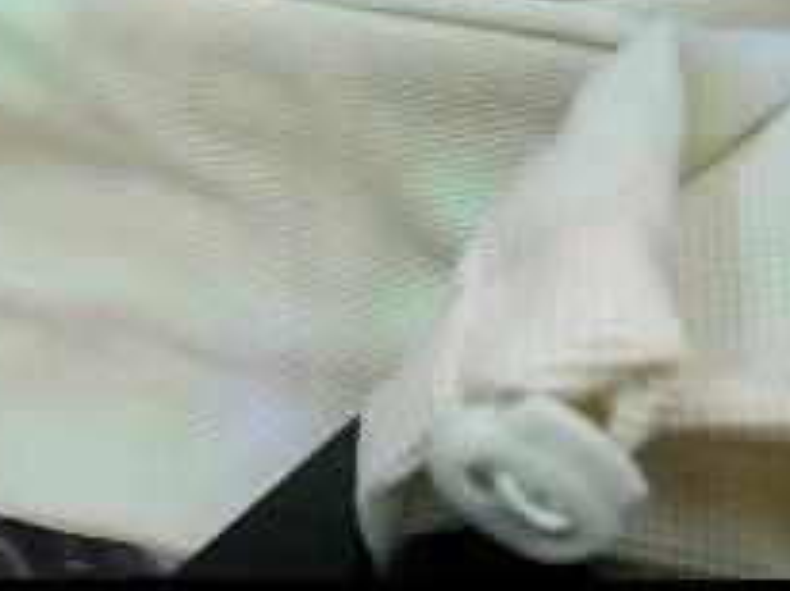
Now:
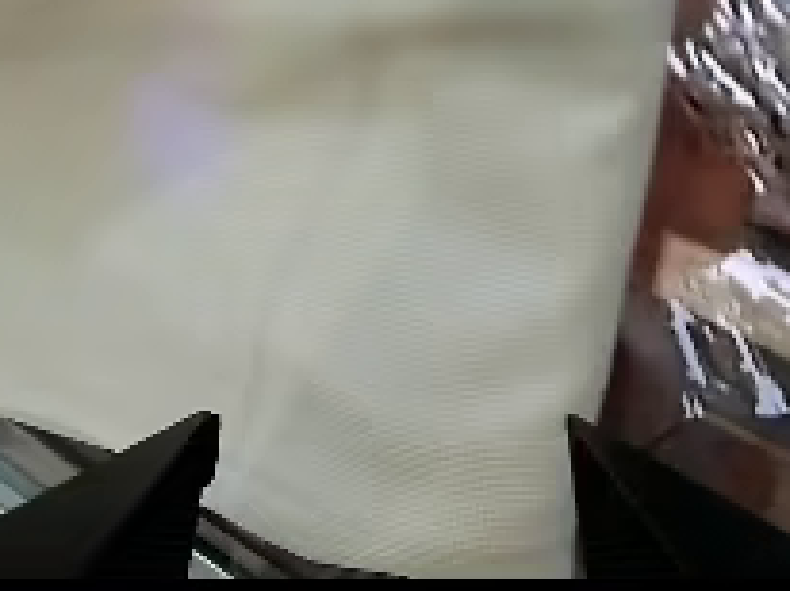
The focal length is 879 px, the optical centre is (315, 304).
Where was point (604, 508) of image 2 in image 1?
on the gripper
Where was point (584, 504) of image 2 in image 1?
on the gripper
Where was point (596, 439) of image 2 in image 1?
on the gripper
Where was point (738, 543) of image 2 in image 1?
on the gripper
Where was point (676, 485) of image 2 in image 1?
on the gripper
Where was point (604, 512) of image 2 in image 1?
on the gripper
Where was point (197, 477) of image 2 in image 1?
on the gripper
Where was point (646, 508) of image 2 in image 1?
on the gripper
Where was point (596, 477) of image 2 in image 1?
on the gripper
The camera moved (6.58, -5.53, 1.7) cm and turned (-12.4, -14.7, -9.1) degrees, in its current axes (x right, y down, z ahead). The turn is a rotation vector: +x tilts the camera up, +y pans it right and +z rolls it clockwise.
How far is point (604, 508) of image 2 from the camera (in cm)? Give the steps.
Same point in image 1: it moves with the camera, so can't triangulate
Depth: about 14.3 cm
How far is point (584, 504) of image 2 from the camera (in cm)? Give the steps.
Same point in image 1: it moves with the camera, so can't triangulate
Depth: about 15.2 cm
